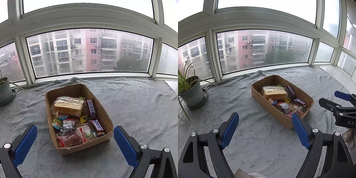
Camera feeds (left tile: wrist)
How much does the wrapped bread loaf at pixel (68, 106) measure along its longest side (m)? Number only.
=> 0.114
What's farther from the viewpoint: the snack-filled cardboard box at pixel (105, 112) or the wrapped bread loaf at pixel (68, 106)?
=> wrapped bread loaf
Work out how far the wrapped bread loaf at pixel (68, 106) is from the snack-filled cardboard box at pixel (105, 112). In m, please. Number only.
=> 0.125
